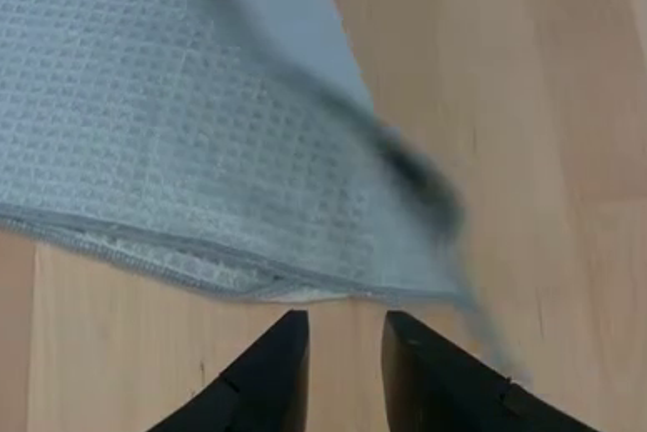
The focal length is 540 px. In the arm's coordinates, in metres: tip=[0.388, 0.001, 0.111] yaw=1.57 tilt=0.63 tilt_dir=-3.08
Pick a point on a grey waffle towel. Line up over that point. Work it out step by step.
Grey waffle towel: pixel (39, 97)
Where the gripper would land: (338, 372)
Gap right in the image ≈ -0.140 m
Gap up in the image ≈ 0.129 m
Image right, in the arm's axes = (cos(yaw), sin(yaw)) = (cos(1.57), sin(1.57)) = (0.001, 1.000)
Image up, in the arm's axes = (-sin(yaw), cos(yaw)) = (-1.000, 0.001)
Move = gap right × image right + gap up × image up = -0.140 × (0.001, 1.000) + 0.129 × (-1.000, 0.001) = (-0.129, -0.140) m
Goal = tip + move = (0.388, 0.001) + (-0.129, -0.140) = (0.259, -0.139) m
Length of the move = √((-0.129)² + (-0.140)²) = 0.190 m
Lined up to begin with (within 0.02 m)? 0.190 ≥ 0.02, so no
